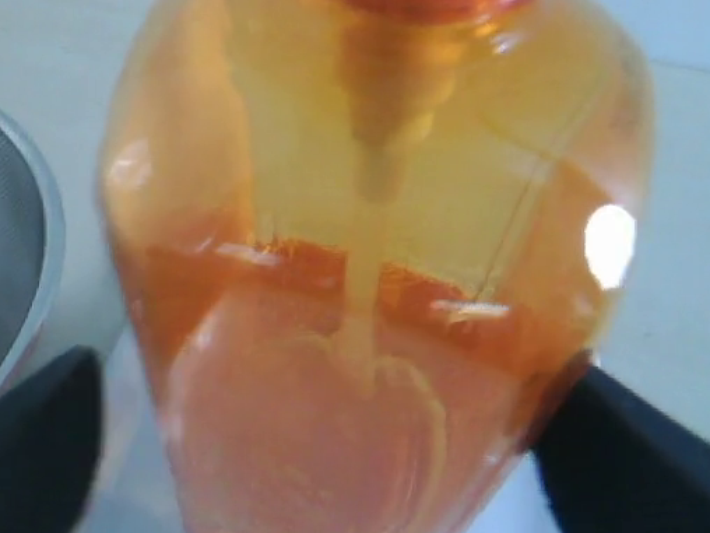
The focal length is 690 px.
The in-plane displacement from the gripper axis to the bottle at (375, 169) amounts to 0.03 m right and 0.04 m down.
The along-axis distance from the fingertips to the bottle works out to 0.27 m.
